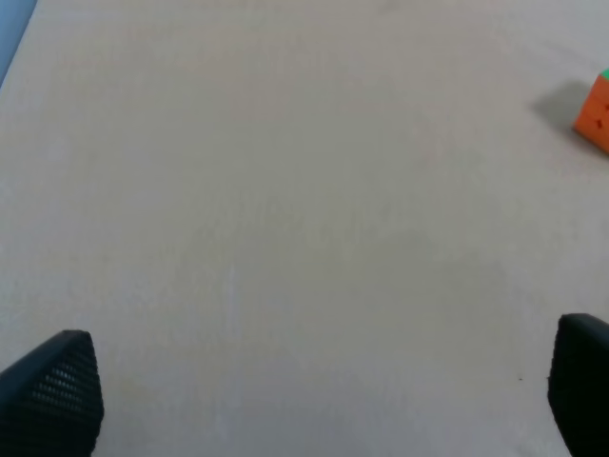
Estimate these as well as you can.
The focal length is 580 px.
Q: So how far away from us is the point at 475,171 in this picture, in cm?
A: Approximately 45.8 centimeters.
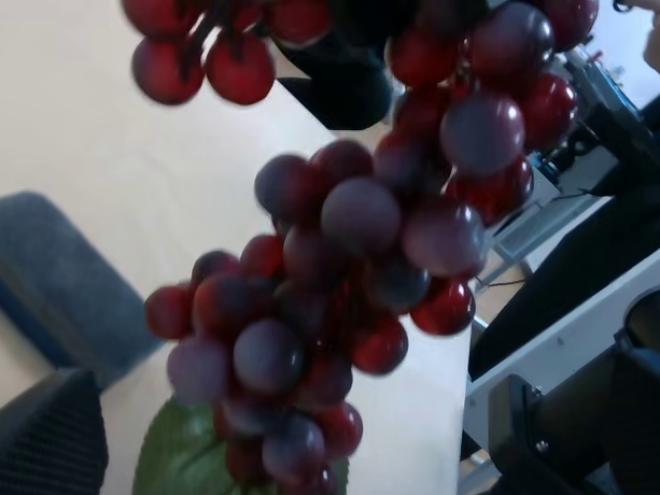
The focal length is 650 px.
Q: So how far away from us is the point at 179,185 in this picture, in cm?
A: Approximately 49.7 centimeters.
